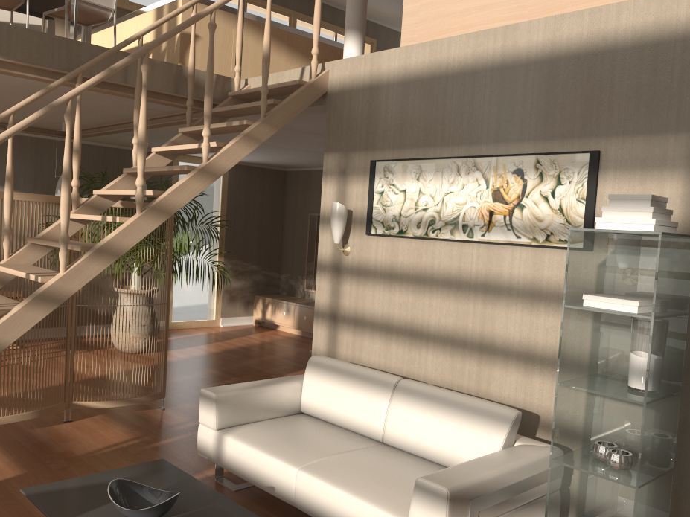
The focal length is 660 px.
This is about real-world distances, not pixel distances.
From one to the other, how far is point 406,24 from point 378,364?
2.25 m

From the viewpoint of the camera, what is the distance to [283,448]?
11.1ft

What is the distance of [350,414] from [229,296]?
6190 mm

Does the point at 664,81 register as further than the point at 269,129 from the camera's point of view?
No

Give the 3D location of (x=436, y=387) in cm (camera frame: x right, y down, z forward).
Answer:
(48, 68, 345)

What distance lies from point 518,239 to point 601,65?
945mm

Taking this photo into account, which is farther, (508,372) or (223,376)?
(223,376)

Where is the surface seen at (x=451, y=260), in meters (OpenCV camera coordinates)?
(0.62, 0.01, 3.87)

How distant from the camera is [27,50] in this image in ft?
14.0

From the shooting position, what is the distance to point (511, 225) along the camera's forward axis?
11.7 ft

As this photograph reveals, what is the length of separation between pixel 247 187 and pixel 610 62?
707 cm

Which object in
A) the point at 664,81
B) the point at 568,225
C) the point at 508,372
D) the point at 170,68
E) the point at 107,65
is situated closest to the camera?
the point at 664,81

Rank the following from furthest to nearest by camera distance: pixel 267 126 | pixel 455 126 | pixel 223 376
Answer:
pixel 223 376
pixel 267 126
pixel 455 126

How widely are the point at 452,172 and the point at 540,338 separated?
1.08 meters

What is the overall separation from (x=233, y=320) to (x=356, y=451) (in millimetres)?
6574

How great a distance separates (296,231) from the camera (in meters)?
10.1

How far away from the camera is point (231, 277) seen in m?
9.67

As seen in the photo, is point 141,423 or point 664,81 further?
point 141,423

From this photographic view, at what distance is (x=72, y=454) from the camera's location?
4151mm

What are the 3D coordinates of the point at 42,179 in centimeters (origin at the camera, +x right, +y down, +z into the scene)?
(-355, -93, 771)

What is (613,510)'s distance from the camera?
2.89 m

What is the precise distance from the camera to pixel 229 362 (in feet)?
23.5

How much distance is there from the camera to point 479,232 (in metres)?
3.72
